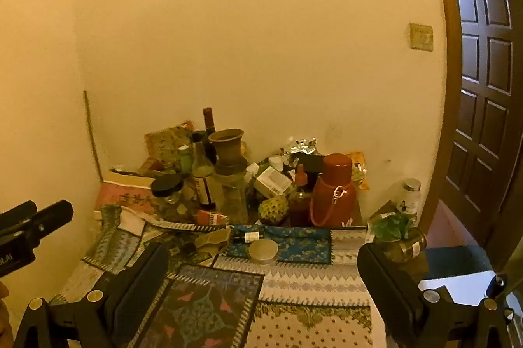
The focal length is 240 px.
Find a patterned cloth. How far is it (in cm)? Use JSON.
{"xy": [307, 331], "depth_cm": 35.2}
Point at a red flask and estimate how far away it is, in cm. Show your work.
Position in the image: (332, 192)
Edge pixels: (333, 153), (333, 227)
Span in the image = 227 - 153 = 74 px
Actual span ≈ 16.3 cm
Distance from the camera = focal length × actual span / span in the image = 240 × 16.3 / 74 = 52.9 cm
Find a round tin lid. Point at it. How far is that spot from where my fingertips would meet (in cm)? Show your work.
Where the fingertips would meet: pixel (263, 246), depth ≈ 12.9 cm
Round tin lid: pixel (263, 251), depth ≈ 52.2 cm
Forward = object depth - fingertip depth = 52.2 - 12.9 = 39.3 cm
Right of the fingertips ≈ 0.4 cm
Down from the fingertips ≈ 12.2 cm
Straight-line distance = √(forward² + right² + down²) = √(39.3² + 0.4² + 12.2²) = 41.2 cm
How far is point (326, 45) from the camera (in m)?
0.623
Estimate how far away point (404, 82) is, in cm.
61.8
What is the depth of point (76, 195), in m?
0.882
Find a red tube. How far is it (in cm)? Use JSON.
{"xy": [210, 218], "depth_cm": 58.5}
